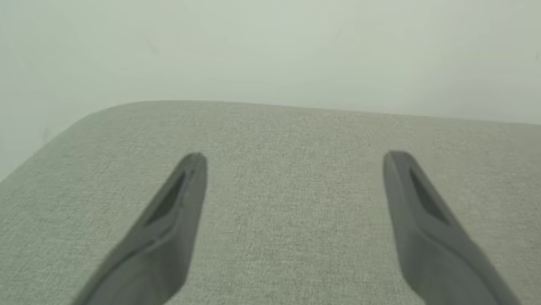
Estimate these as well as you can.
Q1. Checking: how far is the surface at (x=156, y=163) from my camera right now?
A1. Around 379 millimetres.

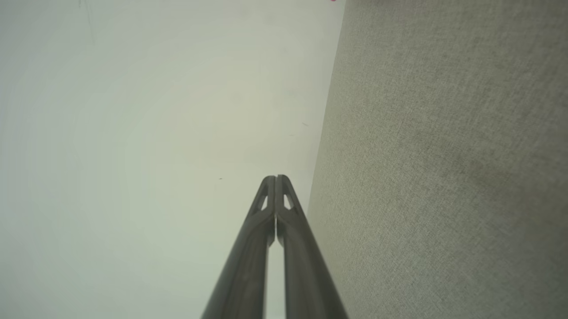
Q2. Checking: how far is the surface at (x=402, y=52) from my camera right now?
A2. Around 195 millimetres.

